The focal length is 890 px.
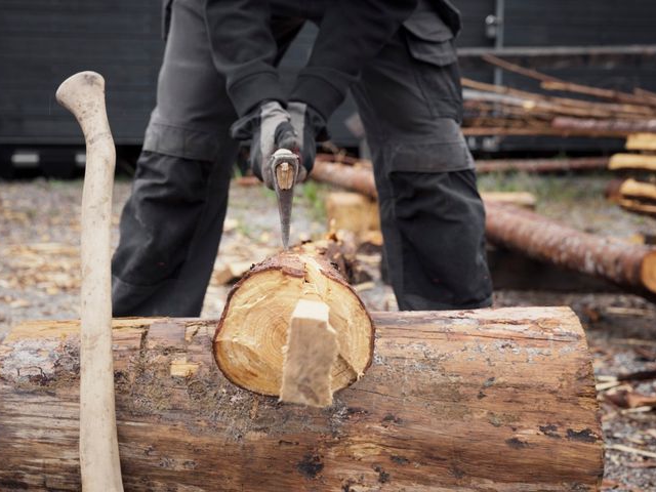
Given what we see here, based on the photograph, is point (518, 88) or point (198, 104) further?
point (518, 88)

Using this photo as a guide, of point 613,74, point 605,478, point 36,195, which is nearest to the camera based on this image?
point 605,478

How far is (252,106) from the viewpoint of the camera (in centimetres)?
233

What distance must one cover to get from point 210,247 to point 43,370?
1.19m

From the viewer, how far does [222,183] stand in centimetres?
297

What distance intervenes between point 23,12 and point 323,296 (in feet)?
26.4

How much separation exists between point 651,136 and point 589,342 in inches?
67.2

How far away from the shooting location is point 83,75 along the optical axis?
2049 mm

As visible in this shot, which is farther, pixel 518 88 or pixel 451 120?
pixel 518 88

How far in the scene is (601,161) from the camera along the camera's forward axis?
771 centimetres

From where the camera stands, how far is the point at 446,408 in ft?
5.85

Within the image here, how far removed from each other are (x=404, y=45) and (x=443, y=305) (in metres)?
0.84

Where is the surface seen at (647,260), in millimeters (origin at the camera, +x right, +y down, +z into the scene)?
(1336, 62, 3703)

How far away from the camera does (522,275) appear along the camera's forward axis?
4.64 meters

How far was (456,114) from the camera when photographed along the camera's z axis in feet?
9.55

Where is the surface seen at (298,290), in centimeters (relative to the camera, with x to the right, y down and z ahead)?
(-5, 8, 167)

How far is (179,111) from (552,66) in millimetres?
5021

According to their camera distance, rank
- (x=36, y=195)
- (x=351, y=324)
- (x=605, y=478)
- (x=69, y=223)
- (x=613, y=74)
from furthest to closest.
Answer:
(x=613, y=74) → (x=36, y=195) → (x=69, y=223) → (x=605, y=478) → (x=351, y=324)

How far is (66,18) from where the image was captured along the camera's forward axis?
8810 mm

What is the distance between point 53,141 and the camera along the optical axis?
885cm

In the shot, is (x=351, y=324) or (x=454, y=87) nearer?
(x=351, y=324)

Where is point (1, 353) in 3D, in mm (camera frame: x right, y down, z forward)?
(-692, 227, 1896)

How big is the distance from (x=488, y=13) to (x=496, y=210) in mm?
5230
